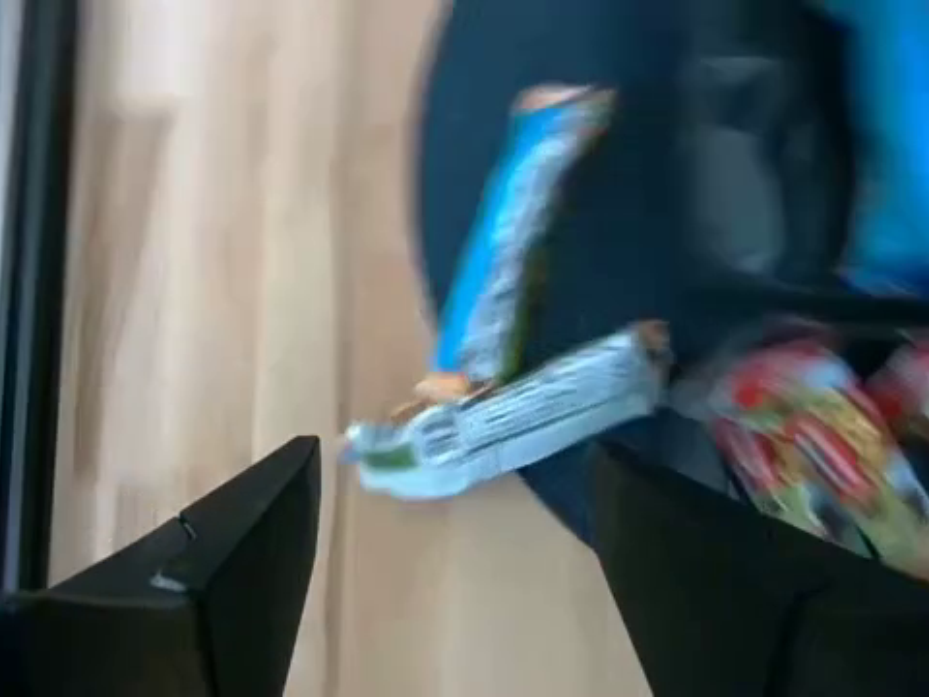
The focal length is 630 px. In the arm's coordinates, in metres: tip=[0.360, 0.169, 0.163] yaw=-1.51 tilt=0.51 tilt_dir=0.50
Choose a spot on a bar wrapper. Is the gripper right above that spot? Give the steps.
Bar wrapper: at (475, 428)
Going straight down, the gripper lands at: (503, 442)
Gap right in the image ≈ -0.010 m
Gap up in the image ≈ 0.006 m
Image right, in the arm's axes = (cos(yaw), sin(yaw)) = (cos(-1.51), sin(-1.51)) = (0.061, -0.998)
Image up, in the arm's axes = (-sin(yaw), cos(yaw)) = (0.998, 0.061)
Move = gap right × image right + gap up × image up = -0.010 × (0.061, -0.998) + 0.006 × (0.998, 0.061) = (0.005, 0.010) m
Goal = tip + move = (0.360, 0.169) + (0.005, 0.010) = (0.365, 0.179) m
Length of the move = √(0.005² + 0.010²) = 0.011 m
Lined up (within 0.02 m)? 0.011 < 0.02, so yes
